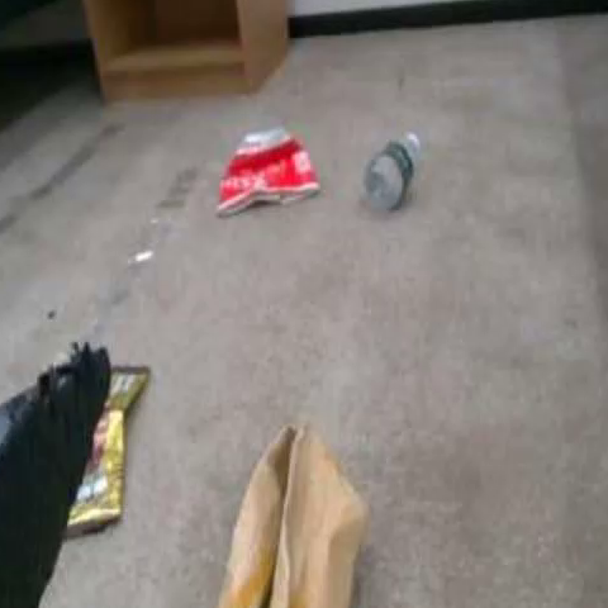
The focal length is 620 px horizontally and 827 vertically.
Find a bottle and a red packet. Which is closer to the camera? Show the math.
Bottle: at (388, 174), depth ≈ 90.5 cm
Red packet: at (270, 167), depth ≈ 101.1 cm
Compare the depths: 90.5 < 101.1
Answer: bottle
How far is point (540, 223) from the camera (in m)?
0.843
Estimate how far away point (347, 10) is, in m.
1.674
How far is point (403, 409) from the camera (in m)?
0.623
